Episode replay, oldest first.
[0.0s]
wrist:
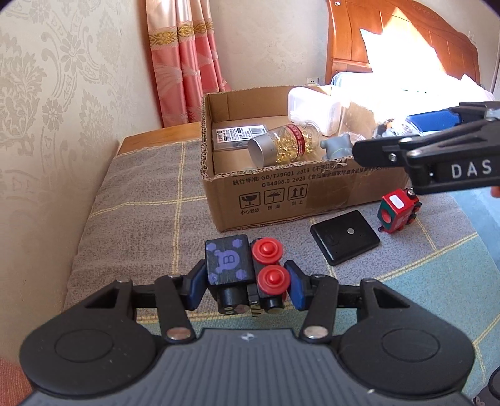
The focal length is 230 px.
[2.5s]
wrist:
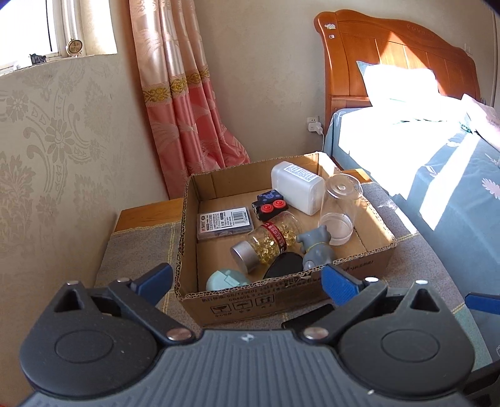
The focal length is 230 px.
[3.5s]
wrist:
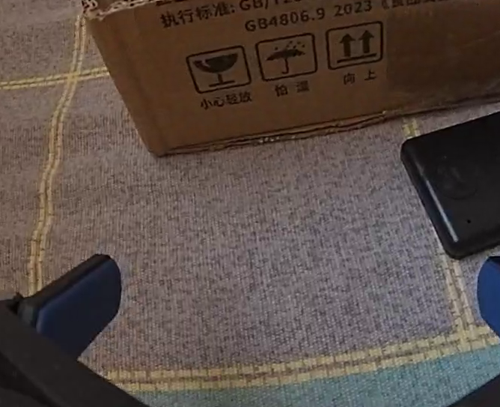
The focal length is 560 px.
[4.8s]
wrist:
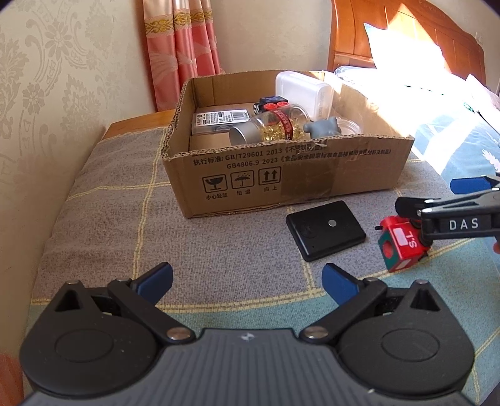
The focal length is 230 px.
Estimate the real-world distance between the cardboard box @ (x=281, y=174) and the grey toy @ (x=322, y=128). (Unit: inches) 4 inches
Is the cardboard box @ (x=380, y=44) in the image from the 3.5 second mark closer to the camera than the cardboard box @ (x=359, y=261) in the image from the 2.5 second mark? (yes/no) Yes
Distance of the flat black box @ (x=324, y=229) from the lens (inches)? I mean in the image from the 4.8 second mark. 8 inches
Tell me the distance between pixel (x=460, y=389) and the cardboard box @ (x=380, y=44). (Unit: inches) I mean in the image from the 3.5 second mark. 5 inches
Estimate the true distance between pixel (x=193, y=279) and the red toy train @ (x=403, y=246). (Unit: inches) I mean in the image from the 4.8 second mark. 7 inches
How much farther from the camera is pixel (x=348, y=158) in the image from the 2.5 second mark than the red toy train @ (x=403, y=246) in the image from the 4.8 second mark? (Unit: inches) 38 inches
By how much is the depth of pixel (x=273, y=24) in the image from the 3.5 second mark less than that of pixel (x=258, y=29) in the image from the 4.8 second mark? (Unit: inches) 34 inches
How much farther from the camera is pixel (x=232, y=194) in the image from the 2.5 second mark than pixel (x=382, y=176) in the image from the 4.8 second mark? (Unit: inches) 9 inches
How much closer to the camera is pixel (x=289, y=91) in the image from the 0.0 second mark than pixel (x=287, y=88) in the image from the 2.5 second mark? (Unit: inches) 36 inches
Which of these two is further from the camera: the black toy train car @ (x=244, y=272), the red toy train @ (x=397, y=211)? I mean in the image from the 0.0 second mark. The red toy train
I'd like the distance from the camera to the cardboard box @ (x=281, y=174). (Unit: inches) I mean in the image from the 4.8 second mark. 8 inches
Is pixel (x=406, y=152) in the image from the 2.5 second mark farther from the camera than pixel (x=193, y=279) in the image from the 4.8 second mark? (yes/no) Yes
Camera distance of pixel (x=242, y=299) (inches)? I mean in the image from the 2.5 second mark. 9 inches
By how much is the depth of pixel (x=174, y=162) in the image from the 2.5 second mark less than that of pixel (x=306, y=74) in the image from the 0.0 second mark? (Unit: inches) 17 inches
